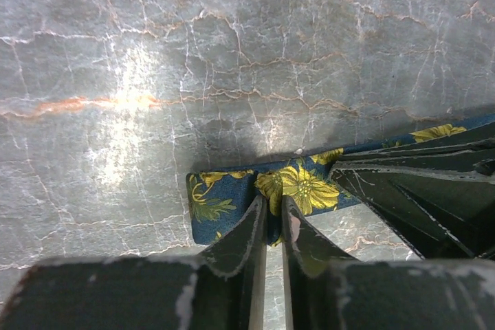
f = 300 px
What distance is the floral cloth at (223, 188) from the robot's fingertips in centimetres? Roughly is fine. Answer in a sentence. -> From the end effector fingertips to the floral cloth at (223, 188) it is 3cm.
